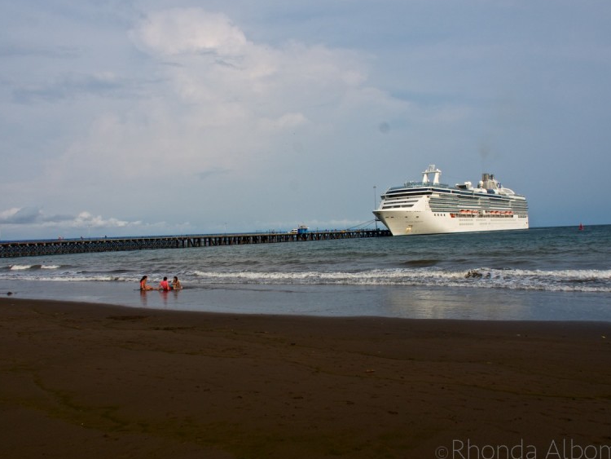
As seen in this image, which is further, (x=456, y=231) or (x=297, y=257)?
(x=456, y=231)

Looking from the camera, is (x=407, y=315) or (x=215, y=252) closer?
(x=407, y=315)

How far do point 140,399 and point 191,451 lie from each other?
4.76 ft

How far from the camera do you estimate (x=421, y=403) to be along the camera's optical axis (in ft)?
14.5

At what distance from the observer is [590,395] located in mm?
4730

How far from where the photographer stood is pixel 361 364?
20.2 feet

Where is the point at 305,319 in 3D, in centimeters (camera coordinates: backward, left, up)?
(-1040, 1, -193)

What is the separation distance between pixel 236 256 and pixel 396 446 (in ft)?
134

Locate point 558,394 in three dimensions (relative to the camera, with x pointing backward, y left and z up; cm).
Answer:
(-477, -248, -161)

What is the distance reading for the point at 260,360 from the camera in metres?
6.36

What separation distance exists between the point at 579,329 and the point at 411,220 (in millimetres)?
58544

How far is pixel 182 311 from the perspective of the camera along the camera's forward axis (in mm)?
12501

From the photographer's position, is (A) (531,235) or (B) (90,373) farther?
(A) (531,235)

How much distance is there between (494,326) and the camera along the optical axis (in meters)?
8.99

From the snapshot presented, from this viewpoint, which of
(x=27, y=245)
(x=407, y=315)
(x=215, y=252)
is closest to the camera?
(x=407, y=315)

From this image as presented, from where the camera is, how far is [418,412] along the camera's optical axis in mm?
4196

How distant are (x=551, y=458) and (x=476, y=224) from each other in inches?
2982

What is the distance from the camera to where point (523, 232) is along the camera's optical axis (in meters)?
75.0

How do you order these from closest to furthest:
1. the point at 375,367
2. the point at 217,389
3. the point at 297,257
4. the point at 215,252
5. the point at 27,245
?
the point at 217,389, the point at 375,367, the point at 297,257, the point at 215,252, the point at 27,245

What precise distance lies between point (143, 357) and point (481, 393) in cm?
432

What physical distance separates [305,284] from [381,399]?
1454 cm

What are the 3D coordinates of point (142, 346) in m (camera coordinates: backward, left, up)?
(-7.47, 2.49, -1.80)

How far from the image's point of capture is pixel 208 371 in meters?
5.75
